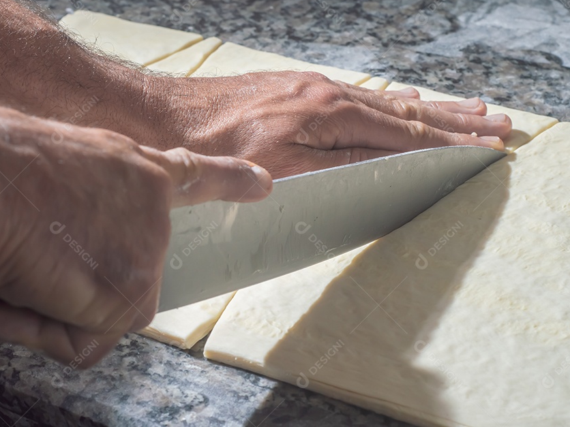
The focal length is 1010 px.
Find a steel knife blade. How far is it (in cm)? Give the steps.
Pixel: (308, 218)
Edges: (163, 272), (496, 151)
Size in pixels = sqrt((496 - 163)^2 + (272 - 151)^2) = 354 px
Physical size ≈ 15.5 cm
Distance from the camera = focal length * physical size / size in pixels = 1010 * 15.5 / 354 = 44.2 cm
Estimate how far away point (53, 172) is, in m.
0.342
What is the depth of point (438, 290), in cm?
46.8
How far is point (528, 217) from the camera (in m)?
0.500
